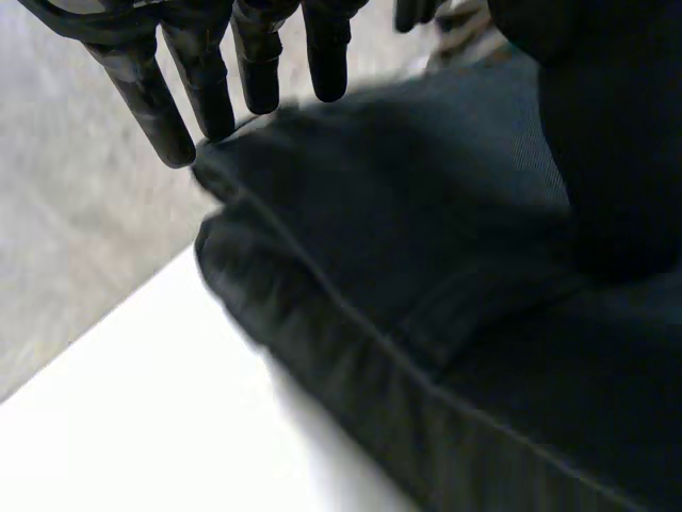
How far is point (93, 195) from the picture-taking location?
1.731 ft

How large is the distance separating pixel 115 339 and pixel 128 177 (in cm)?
22.3

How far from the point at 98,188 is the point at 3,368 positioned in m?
0.239

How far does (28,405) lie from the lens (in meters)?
0.434

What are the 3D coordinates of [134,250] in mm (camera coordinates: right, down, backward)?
(-279, -13, -560)

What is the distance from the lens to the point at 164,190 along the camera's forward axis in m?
0.578

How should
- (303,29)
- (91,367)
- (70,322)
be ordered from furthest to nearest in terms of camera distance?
1. (303,29)
2. (70,322)
3. (91,367)

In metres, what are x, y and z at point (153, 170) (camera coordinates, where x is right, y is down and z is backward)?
(-0.256, -0.122, -0.568)

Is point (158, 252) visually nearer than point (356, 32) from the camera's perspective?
Yes

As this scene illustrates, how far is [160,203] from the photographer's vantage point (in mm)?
575

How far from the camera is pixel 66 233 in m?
0.513

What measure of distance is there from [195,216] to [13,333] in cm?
25.9

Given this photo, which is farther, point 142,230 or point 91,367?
point 142,230

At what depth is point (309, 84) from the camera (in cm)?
69.8

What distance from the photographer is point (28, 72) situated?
48.0cm

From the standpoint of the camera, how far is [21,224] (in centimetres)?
48.7

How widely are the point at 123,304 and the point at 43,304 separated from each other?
0.087 meters

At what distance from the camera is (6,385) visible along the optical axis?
48.8 centimetres

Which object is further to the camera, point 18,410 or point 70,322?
point 70,322

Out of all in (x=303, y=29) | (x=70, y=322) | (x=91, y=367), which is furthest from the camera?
(x=303, y=29)

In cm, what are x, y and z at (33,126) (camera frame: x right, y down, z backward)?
(-36.3, -15.7, -48.7)

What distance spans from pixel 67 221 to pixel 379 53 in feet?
1.963

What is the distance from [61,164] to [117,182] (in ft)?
0.210
